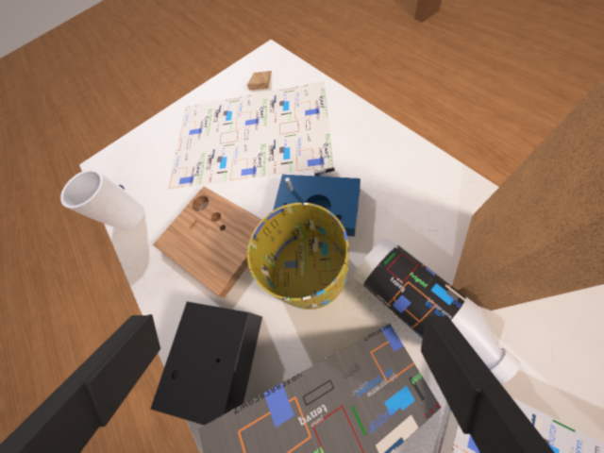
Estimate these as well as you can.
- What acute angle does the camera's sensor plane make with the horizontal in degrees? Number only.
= 26
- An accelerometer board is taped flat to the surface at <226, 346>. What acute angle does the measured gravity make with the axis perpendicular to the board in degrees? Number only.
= 0
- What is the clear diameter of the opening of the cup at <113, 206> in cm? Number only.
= 6
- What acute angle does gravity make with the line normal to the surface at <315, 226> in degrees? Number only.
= 88
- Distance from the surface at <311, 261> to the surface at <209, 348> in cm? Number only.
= 16
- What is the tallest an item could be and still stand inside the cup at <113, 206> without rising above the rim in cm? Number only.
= 9
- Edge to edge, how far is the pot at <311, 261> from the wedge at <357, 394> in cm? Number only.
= 5
